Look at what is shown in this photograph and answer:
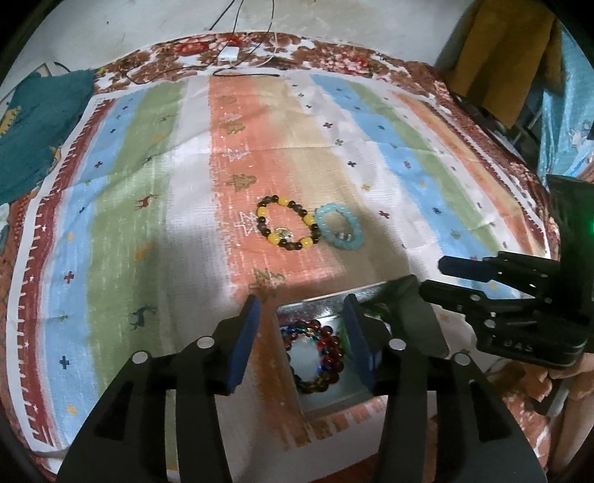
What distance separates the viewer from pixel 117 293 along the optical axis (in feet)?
0.624

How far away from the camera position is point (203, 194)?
0.926 feet

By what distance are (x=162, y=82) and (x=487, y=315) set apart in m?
0.814

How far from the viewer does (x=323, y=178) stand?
34.0 cm

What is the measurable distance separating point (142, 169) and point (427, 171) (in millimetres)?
540

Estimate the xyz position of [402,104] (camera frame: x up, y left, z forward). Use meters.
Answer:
(0.494, -0.357, 0.632)

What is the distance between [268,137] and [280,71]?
0.413 m

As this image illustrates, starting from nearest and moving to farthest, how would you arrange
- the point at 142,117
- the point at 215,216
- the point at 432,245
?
the point at 215,216
the point at 432,245
the point at 142,117

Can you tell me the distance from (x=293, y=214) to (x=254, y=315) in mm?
206

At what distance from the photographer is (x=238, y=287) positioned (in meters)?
0.229

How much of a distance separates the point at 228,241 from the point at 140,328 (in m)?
0.140

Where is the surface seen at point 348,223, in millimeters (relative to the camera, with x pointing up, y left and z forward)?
(29, -64, 303)

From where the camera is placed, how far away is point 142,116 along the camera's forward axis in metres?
0.355

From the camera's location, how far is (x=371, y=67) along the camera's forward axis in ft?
2.411

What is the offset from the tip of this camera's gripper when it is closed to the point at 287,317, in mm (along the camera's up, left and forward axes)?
(-26, 11, 56)

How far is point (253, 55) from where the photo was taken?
0.592 meters

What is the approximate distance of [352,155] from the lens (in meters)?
0.384

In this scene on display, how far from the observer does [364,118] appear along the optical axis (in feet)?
1.535

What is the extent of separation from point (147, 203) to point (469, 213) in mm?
591

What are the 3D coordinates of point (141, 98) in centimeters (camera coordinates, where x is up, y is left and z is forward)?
(38.9, 42.2, 39.5)

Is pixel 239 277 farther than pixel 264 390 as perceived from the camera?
Yes

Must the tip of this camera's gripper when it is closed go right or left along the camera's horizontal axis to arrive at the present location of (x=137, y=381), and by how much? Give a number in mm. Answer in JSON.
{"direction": "left", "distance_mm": 54}

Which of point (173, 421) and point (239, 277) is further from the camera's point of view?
point (239, 277)

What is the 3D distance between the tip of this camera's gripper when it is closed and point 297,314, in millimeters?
67

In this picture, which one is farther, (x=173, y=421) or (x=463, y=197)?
(x=463, y=197)

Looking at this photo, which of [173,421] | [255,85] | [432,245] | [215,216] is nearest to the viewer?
[173,421]

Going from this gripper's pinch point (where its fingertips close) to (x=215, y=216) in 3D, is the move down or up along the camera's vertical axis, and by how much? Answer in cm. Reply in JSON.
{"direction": "up", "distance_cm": 7.2}
